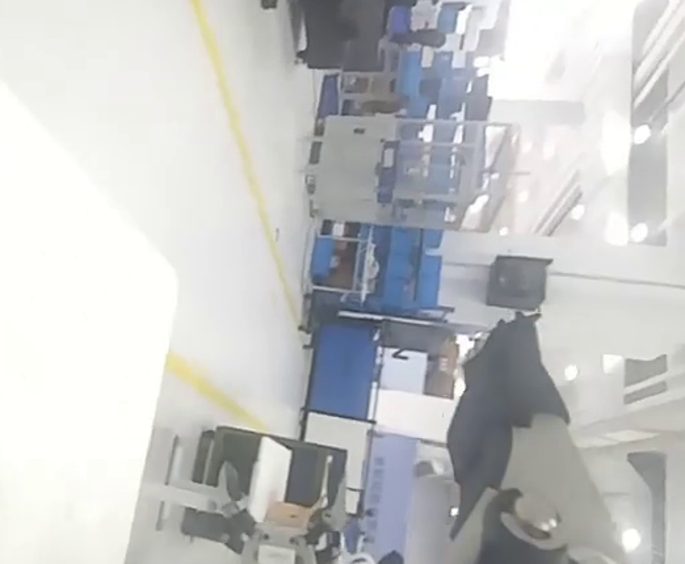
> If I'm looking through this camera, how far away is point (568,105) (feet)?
~22.6 feet
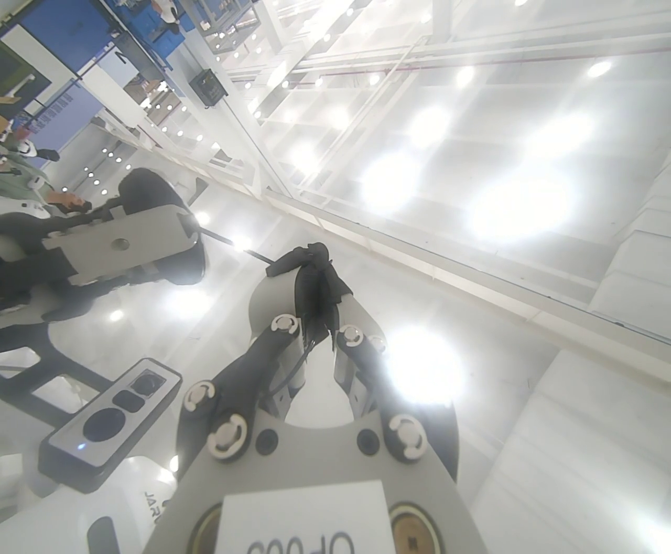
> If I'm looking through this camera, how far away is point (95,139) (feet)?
~17.8 feet
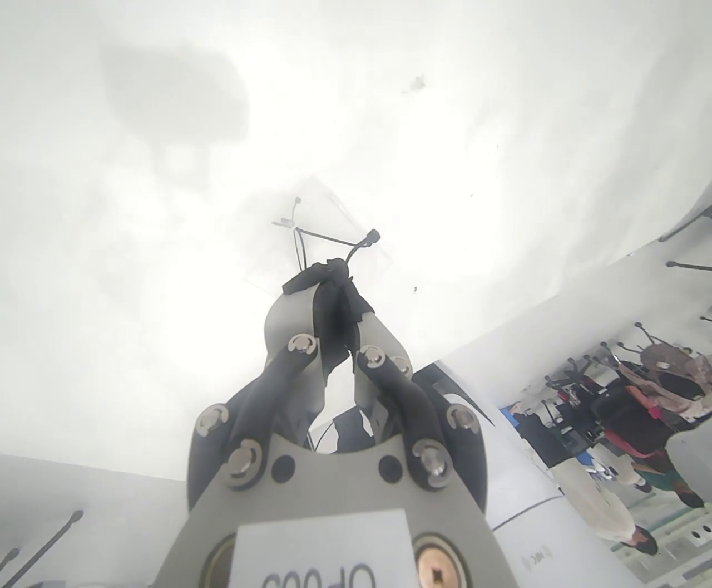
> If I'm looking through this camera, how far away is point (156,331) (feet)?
~0.8 feet
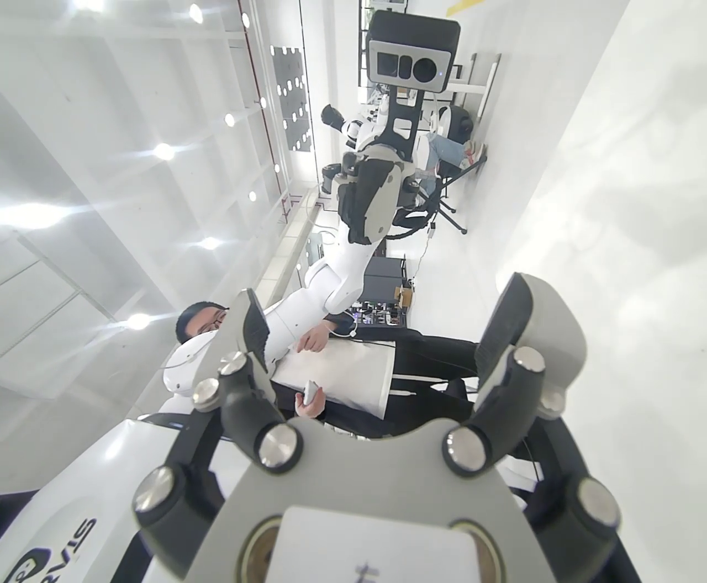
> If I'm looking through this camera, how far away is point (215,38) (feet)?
~13.6 feet
